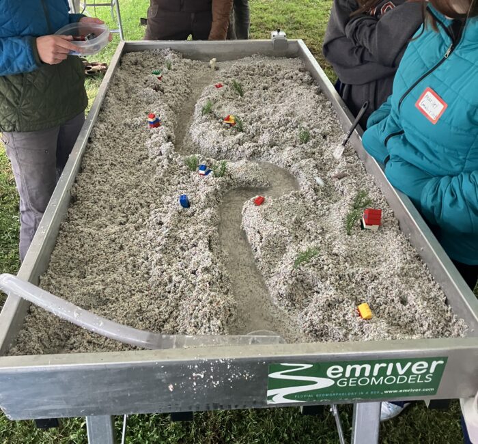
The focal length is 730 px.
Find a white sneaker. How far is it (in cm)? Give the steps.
Location: (391, 410)
Endpoints: (380, 414), (410, 404)
Apparent size = √((410 − 380)² + (414 − 404)²) = 32 px
Physical size ≈ 8.5 cm
Distance = focal length × physical size / apparent size = 730 × 8.5 / 32 = 193.9 cm
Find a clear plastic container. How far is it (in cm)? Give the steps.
Location: (87, 37)
Endpoints: (55, 32), (108, 40)
Apparent size = √((108 − 55)² + (40 − 32)²) = 54 px
Physical size ≈ 15.5 cm
Distance = focal length × physical size / apparent size = 730 × 15.5 / 54 = 209.5 cm
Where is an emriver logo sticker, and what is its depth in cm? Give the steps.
Location: (354, 379)
Endpoints: (268, 384), (442, 373)
Apparent size = √((442 − 268)² + (384 − 373)²) = 174 px
Physical size ≈ 33.2 cm
Distance = focal length × physical size / apparent size = 730 × 33.2 / 174 = 139.3 cm
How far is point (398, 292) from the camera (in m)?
1.596
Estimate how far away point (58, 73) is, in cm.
211.6
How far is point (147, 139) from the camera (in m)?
2.151
